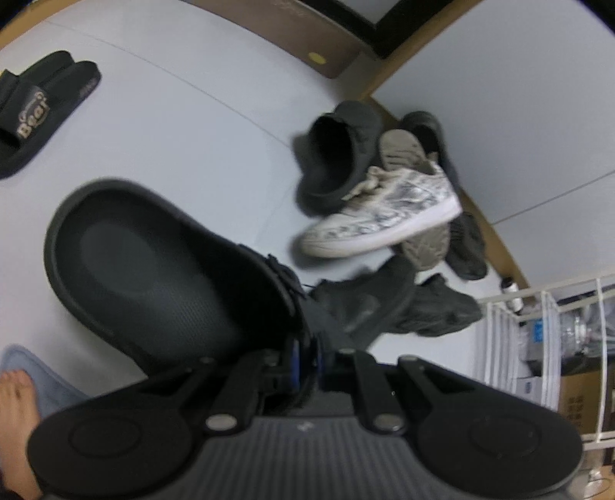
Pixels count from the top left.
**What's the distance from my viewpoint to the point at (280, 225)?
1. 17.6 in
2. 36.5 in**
1

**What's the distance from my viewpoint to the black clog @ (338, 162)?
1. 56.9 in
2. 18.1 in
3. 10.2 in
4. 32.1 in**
2

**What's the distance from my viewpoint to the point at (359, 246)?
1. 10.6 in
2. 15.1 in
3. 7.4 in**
2

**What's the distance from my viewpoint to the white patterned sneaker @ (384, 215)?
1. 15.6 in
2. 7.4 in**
1

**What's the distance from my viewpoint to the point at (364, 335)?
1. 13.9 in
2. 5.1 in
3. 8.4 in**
1

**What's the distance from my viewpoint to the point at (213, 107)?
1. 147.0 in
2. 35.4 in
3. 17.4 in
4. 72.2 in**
3

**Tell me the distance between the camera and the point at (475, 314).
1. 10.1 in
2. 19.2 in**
2

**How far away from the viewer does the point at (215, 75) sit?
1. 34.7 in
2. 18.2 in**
2

